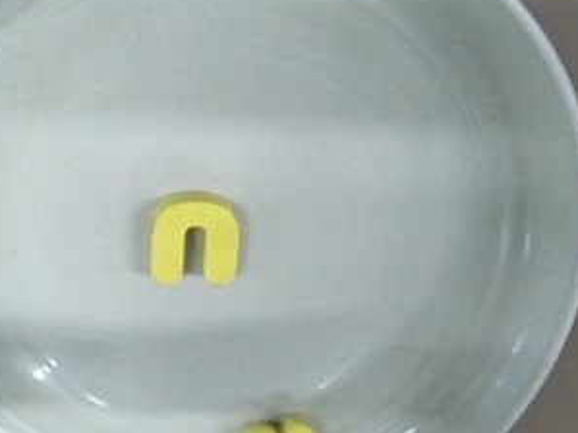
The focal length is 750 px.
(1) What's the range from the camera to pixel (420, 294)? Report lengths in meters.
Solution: 0.227 m
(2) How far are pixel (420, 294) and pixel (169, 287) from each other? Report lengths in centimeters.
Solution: 7.5 cm
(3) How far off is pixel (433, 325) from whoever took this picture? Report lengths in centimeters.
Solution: 23.0 cm
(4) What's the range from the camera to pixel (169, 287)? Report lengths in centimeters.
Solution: 21.1 cm
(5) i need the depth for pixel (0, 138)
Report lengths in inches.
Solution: 7.2 in
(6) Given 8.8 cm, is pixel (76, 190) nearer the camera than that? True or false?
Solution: false
